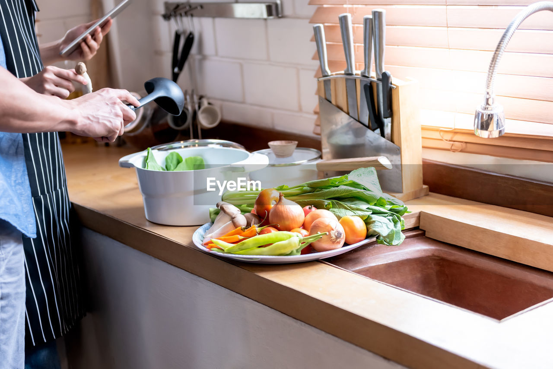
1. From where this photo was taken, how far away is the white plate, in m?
The estimated depth of the white plate from the camera is 1.29 metres.
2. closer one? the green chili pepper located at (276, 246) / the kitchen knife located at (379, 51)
Of the kitchen knife located at (379, 51) and the green chili pepper located at (276, 246), the one nearer the lens is the green chili pepper.
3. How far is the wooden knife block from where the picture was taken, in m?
The distance between the camera and the wooden knife block comes out to 1.51 metres.
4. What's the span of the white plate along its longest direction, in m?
The real-world length of the white plate comes to approximately 0.27 metres.
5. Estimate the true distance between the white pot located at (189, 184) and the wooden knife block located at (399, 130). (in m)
The straight-line distance between the white pot located at (189, 184) and the wooden knife block located at (399, 130) is 0.37 metres.
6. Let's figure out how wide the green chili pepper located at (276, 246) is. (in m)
The green chili pepper located at (276, 246) has a width of 0.03 metres.
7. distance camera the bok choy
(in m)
The bok choy sits 1.40 metres from the camera.
